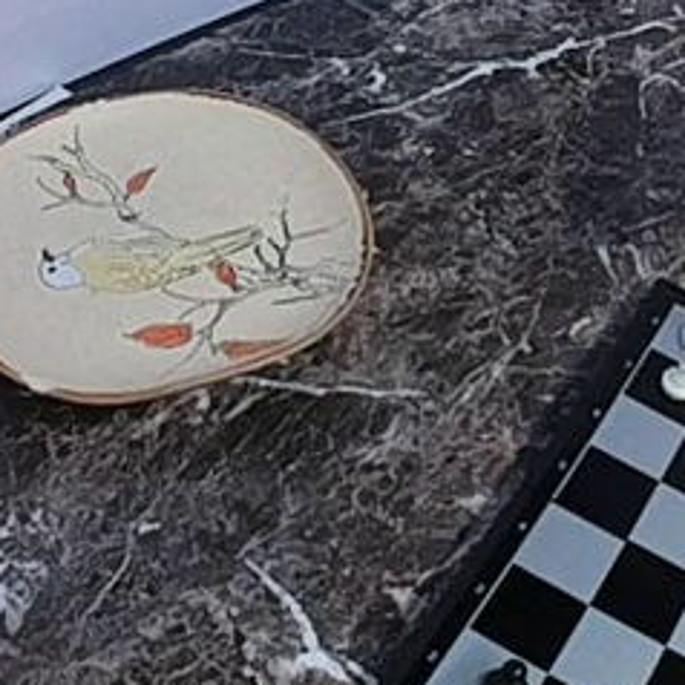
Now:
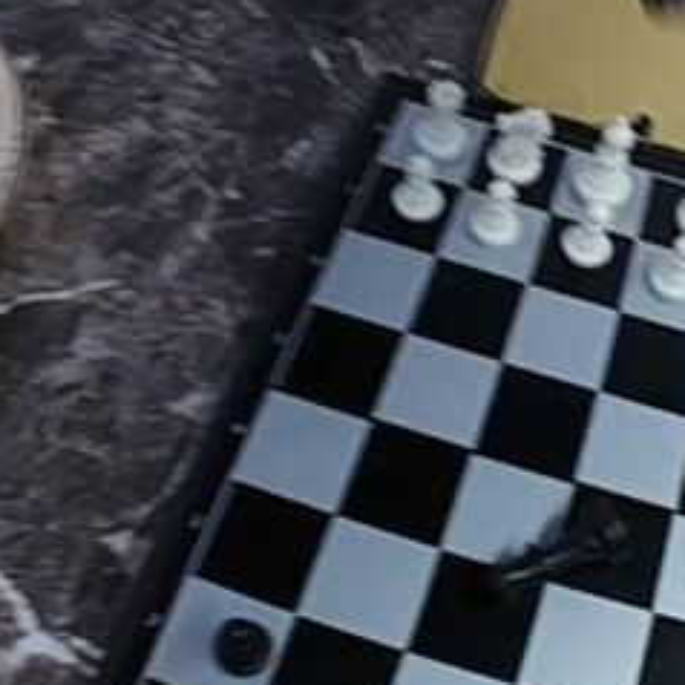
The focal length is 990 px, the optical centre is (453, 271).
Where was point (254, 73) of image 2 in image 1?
[549, 254]
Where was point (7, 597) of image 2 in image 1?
[296, 618]
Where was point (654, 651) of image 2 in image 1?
out of view
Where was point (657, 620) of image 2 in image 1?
out of view
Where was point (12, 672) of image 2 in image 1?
[290, 677]
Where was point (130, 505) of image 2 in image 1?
[415, 568]
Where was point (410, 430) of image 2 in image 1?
[654, 554]
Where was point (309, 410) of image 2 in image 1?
[578, 523]
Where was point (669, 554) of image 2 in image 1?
out of view
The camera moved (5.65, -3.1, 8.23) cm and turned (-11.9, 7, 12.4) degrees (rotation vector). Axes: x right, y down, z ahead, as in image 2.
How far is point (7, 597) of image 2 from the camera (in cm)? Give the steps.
Same point in image 1: (296, 618)
Lens distortion: too large to triangulate
Estimated depth ≈ 26.5 cm
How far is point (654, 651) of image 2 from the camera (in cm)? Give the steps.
Same point in image 1: out of view, so can't triangulate
Estimated depth ≈ 25.8 cm
